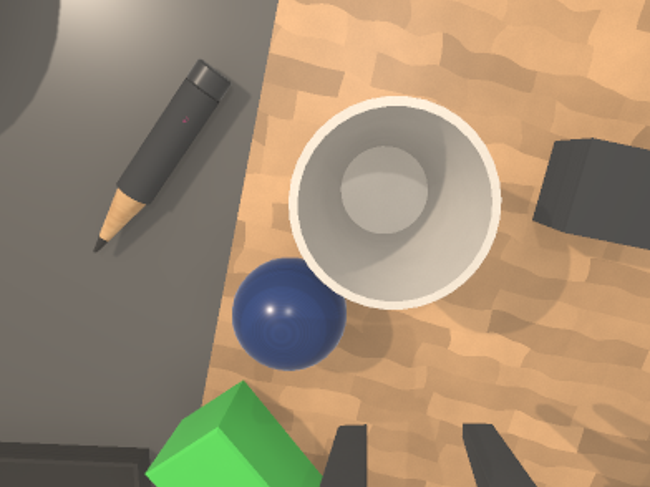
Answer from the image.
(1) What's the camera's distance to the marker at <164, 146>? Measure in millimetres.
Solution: About 234 mm
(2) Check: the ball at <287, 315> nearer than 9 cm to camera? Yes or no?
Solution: No
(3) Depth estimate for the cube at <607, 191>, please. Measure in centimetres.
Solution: About 19.5 cm
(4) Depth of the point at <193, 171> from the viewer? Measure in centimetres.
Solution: About 25.2 cm
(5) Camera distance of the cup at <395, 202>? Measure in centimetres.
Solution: About 24.1 cm
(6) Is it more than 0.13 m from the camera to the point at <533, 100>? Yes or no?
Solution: Yes
